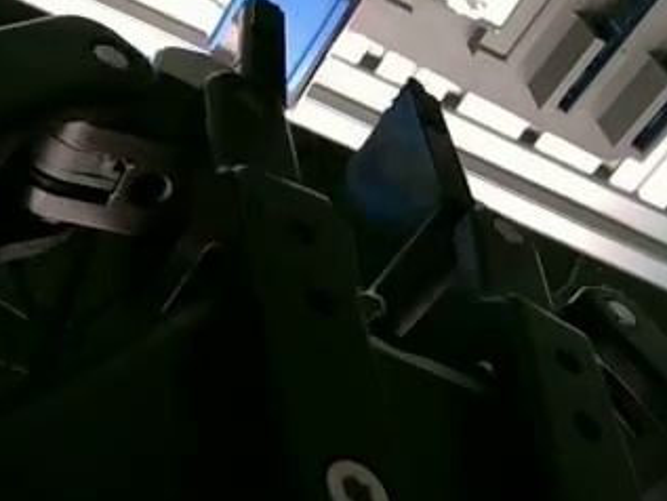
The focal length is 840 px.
Depth of the spot at pixel <409, 266> from the viewer, in inches?
Close to 5.1 inches.
Depth estimate for the spot at pixel <154, 169>, please. Answer in inches.
Roughly 4.2 inches.
How far is the spot at pixel <661, 78> to the spot at pixel <253, 106>, in inches?
Somewhere around 10.0 inches.
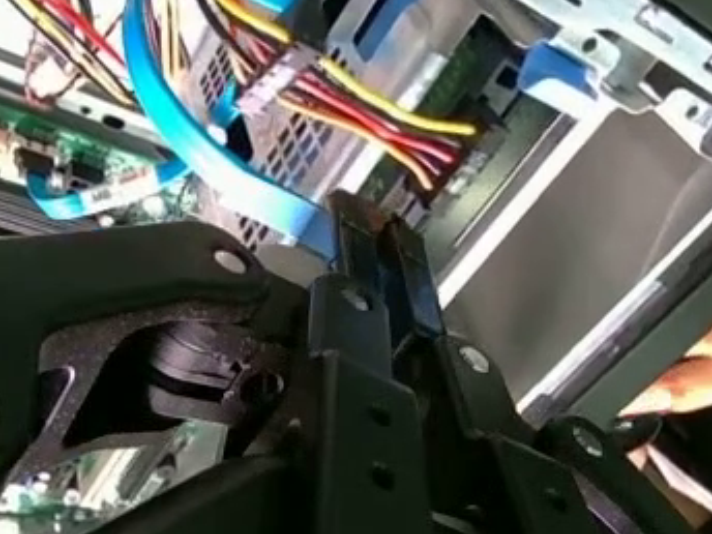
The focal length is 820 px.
Depth of the spot at pixel <85, 350> from the viewer, in inches?
Close to 3.6 inches.
Depth estimate for the spot at pixel <611, 475>, please. Answer in inches.
Roughly 4.6 inches.
How far is the spot at pixel <85, 350> to the spot at pixel <543, 526>, in inches?
Somewhere around 2.1 inches.
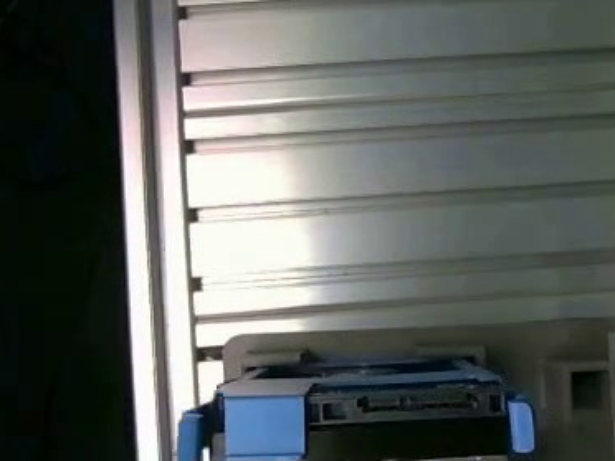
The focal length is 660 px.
Depth of the spot at pixel <65, 387> from the viewer, in inches?
Close to 48.3 inches.
Depth estimate for the spot at pixel <273, 375>, please. Answer in inches.
Roughly 12.2 inches.
How far is the spot at pixel <468, 369> to the spot at pixel <346, 395>, in inches?
Somewhere around 3.0 inches.
